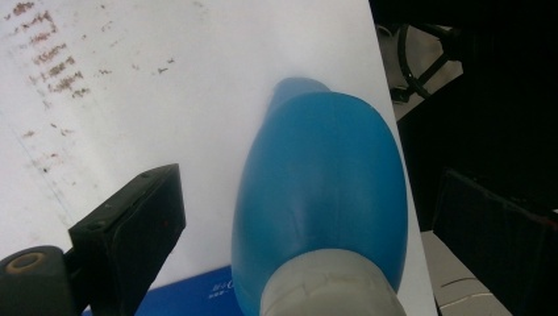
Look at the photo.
What's the z-distance of the spot at x=444, y=144 from the camera in millimetres? Digits only. 374
the spot at x=178, y=99 further from lens than the spot at x=177, y=213 Yes.
Report the point-to-point distance between the spot at x=444, y=144 and the spot at x=258, y=67. In millimetres, please. Digits only. 283
How much distance lies between the spot at x=459, y=274 and the spot at x=223, y=41, point to point in millimetres? Digits only. 1206
Roughly how far is the spot at x=178, y=99 from the spot at x=177, y=213 in the actual scene in millimetres? Digits only. 156
I'd like the distance from the camera to the spot at x=223, y=41. In millimetres, please. Digits only. 216
Farther one, the spot at x=459, y=274 or the spot at x=483, y=140? spot at x=459, y=274
Find the depth of the spot at x=258, y=67. In millimetres, please. Digits only. 222
